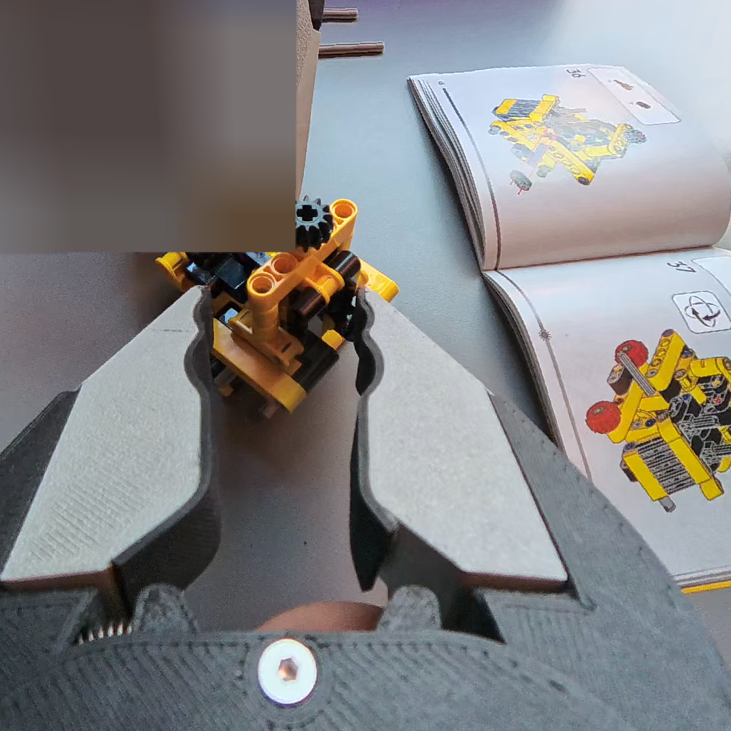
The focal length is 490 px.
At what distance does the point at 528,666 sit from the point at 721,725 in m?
0.02

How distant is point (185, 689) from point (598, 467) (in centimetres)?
15.5

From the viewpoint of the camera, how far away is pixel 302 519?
0.16 metres

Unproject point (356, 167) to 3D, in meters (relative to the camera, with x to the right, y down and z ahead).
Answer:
(-0.006, -0.092, 0.221)

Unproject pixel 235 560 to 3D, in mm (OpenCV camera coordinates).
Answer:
(-42, 60, 149)

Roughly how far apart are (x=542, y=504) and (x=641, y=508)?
0.372 ft

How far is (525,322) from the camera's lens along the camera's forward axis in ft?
0.60

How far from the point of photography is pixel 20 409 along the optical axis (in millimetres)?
153

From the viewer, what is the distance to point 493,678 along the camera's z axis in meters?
0.05

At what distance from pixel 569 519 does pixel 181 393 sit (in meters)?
0.07

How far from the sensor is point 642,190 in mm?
212

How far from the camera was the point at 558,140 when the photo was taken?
21.8 centimetres

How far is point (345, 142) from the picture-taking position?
0.23 metres

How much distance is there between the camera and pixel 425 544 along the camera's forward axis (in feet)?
0.23

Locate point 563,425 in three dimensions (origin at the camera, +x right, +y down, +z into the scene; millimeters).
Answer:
(62, 19, 175)

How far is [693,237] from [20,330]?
27.1 cm

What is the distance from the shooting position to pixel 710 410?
0.610 feet
